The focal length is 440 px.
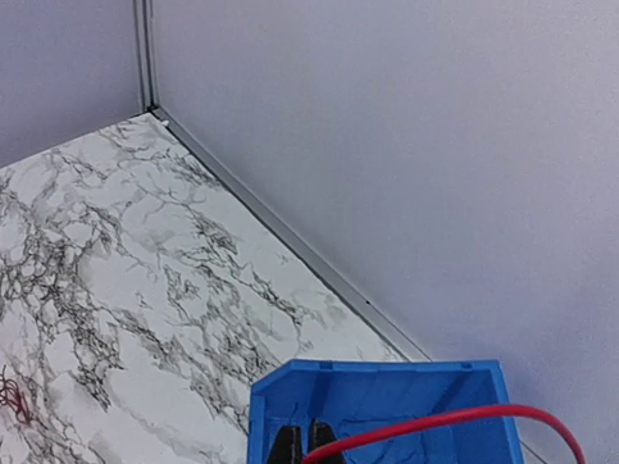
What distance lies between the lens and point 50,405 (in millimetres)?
414

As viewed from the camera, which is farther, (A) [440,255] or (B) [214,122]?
(B) [214,122]

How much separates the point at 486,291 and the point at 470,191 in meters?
0.11

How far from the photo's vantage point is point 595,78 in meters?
0.26

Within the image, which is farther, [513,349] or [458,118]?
[513,349]

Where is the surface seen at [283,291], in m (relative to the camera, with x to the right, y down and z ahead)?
(-0.033, 0.078, 0.575)

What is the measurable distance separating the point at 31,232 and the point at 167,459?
1.358 ft

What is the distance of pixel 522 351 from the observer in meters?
0.41

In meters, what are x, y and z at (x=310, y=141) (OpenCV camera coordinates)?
(0.002, -0.112, 0.541)

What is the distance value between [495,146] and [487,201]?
53mm

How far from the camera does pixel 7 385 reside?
0.42m

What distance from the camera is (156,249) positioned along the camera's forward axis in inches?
23.63

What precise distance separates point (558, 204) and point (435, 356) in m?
0.27

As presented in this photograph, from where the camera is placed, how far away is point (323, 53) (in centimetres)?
45.9

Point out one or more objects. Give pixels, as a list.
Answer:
- red cable (441, 421)

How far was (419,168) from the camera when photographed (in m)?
0.42

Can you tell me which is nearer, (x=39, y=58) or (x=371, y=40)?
(x=371, y=40)

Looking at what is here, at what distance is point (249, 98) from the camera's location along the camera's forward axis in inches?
23.98
